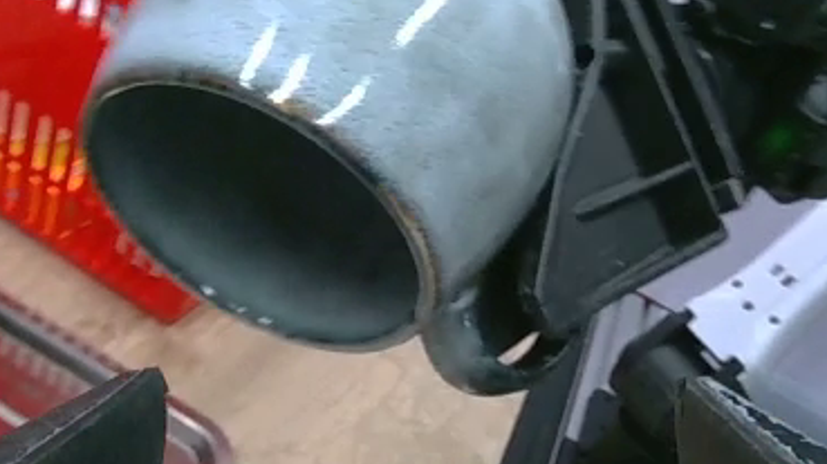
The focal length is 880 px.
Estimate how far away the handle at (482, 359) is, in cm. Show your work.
Real span ≈ 2.0 cm
Endpoints: (465, 390), (507, 318)
Span in the image = sqrt((507 - 465)^2 + (390 - 318)^2) = 83 px
Depth = focal length * real span / span in the image = 880 * 2.0 / 83 = 21.2 cm
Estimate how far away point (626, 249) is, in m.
0.23
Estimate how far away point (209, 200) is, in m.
0.20
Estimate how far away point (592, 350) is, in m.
0.80
